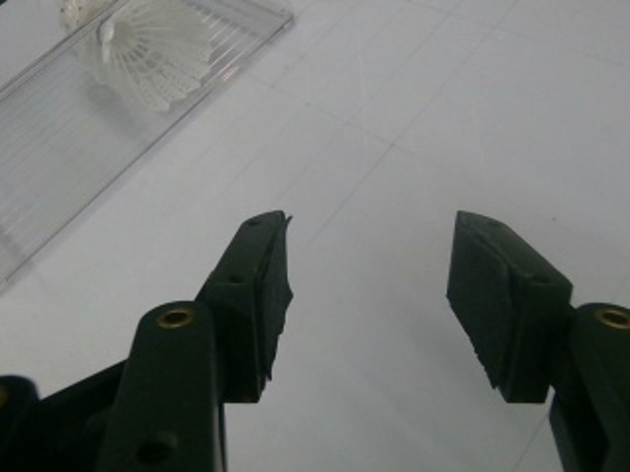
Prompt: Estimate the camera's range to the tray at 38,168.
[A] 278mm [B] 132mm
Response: A

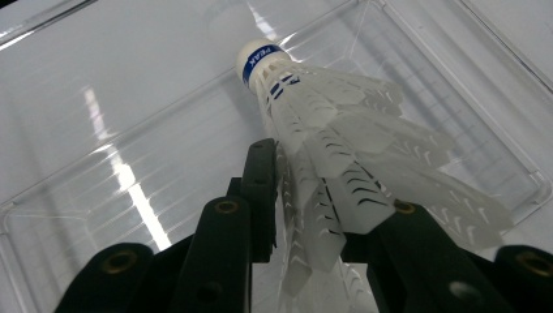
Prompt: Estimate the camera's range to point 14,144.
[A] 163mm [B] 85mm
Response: A

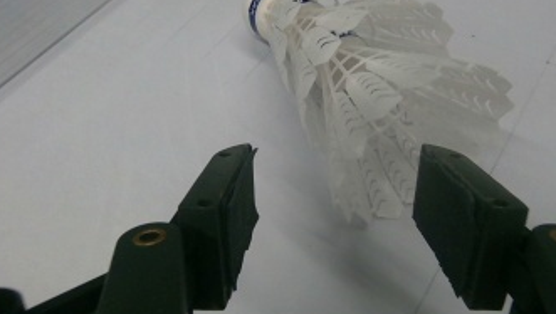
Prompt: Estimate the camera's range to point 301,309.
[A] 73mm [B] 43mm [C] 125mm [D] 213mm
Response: C

